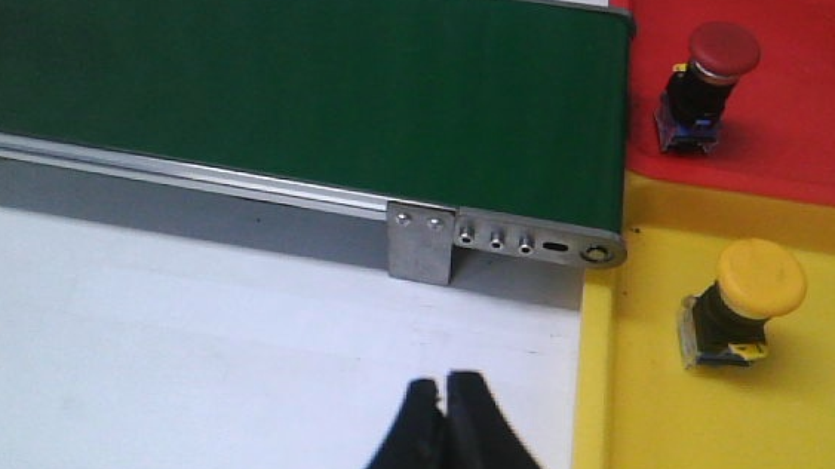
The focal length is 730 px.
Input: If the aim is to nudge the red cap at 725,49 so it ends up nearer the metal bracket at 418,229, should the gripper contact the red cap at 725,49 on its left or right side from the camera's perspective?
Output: Right
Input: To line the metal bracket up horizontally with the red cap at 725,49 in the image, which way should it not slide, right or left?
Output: Left
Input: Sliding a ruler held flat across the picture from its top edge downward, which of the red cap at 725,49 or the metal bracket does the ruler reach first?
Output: The red cap
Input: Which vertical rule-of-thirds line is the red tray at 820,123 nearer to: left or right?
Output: Right
